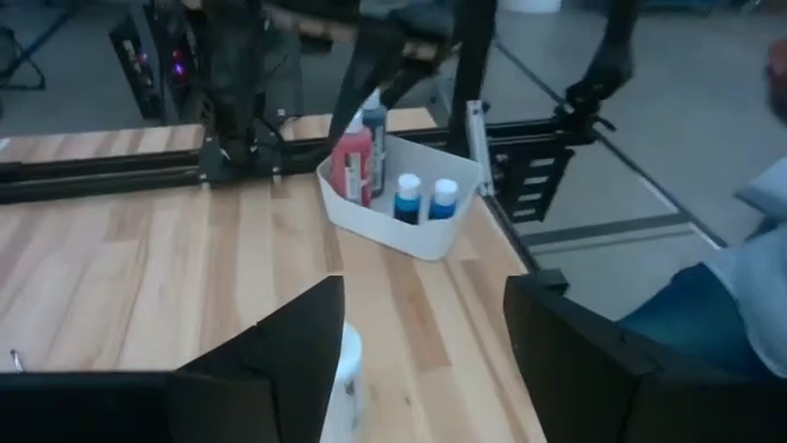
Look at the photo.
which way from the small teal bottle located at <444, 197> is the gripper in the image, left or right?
left
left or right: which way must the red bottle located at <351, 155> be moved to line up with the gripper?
right
